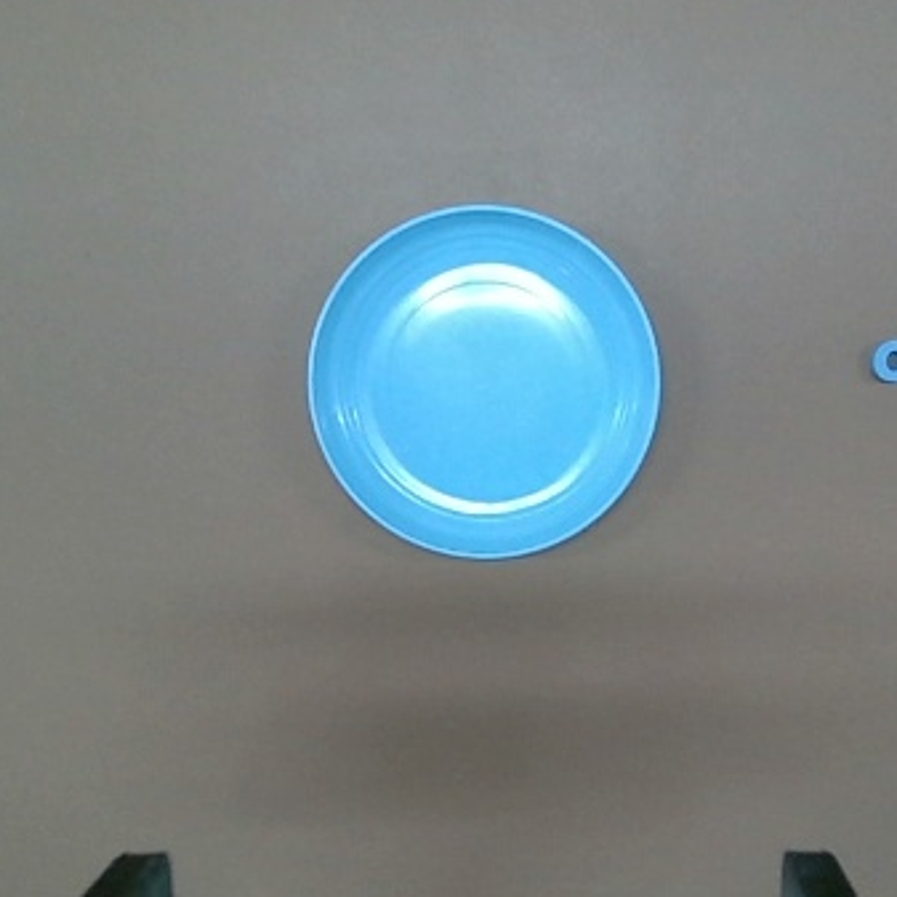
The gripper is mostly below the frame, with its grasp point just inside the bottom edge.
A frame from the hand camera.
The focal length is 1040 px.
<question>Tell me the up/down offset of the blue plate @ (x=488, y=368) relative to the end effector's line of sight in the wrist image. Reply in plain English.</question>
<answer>Nudge it 91 millimetres up.</answer>
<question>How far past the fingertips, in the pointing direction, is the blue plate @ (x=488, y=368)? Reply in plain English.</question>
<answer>It's 439 millimetres.</answer>
